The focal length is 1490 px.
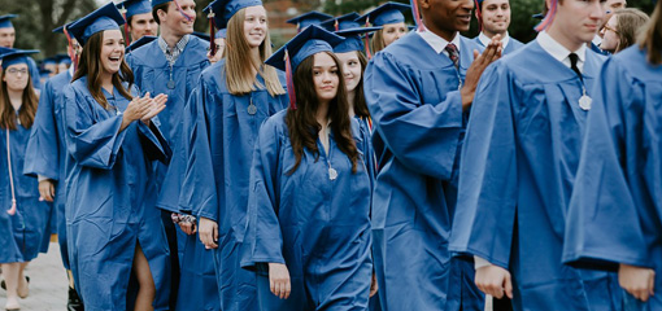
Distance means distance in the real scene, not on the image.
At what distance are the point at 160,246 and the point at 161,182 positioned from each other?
14.4 inches

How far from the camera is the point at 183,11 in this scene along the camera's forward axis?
8156mm

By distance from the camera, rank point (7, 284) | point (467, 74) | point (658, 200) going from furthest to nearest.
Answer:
point (7, 284) > point (467, 74) > point (658, 200)

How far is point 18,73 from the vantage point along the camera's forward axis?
11.0 m

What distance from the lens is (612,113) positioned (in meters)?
4.46

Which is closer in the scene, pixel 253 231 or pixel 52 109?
pixel 253 231

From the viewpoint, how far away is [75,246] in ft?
25.1

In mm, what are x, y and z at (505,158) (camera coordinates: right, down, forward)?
(563, 10, 4896)

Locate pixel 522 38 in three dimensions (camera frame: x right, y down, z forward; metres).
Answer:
(2.84, -1.75, 22.53)

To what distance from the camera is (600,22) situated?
16.7 ft

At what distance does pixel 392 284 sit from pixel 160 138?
266 centimetres

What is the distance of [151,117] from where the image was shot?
7.43 meters

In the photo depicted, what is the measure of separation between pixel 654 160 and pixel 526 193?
61cm

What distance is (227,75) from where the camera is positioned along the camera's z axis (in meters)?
7.12

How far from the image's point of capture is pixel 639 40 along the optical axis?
455cm

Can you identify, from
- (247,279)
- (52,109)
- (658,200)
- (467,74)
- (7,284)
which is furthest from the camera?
(7,284)

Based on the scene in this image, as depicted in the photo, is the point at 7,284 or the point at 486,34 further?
the point at 7,284

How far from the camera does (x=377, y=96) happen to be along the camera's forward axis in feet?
18.5

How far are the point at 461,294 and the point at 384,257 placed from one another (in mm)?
312

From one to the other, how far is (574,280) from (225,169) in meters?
2.62

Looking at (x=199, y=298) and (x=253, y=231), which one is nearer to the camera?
(x=253, y=231)

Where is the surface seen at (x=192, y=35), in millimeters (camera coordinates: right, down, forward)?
(-773, -673, 8325)

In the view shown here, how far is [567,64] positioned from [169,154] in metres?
3.36
